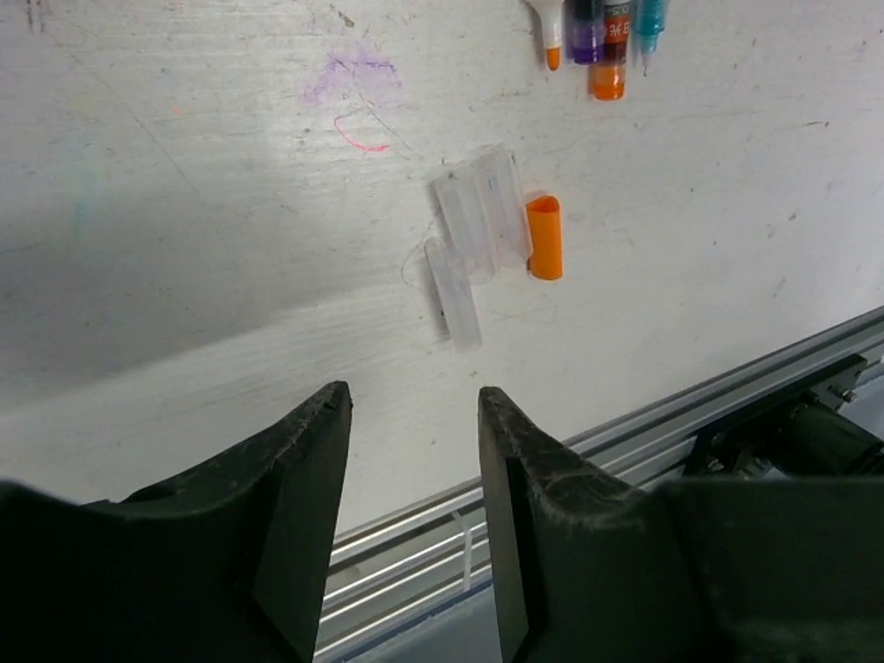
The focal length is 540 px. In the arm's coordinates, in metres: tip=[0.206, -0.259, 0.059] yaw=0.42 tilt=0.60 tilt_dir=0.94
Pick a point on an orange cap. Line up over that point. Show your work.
Orange cap: pixel (544, 213)
Going straight down, the gripper lands at: (344, 317)
Gap right in the picture: about 0.074 m
Gap up in the picture: about 0.026 m
Picture right, in the arm's axes = (cos(yaw), sin(yaw)) = (cos(0.42), sin(0.42)) = (0.913, 0.408)
Picture up, in the arm's axes = (-sin(yaw), cos(yaw)) = (-0.408, 0.913)
Move = gap right * picture right + gap up * picture up = 0.074 * (0.913, 0.408) + 0.026 * (-0.408, 0.913) = (0.057, 0.054) m
Goal = tip + move = (0.206, -0.259) + (0.057, 0.054) = (0.263, -0.205) m
Length of the move = sqrt(0.057^2 + 0.054^2) = 0.079 m
Already lined up (within 0.02 m)? 0.079 >= 0.02, so no
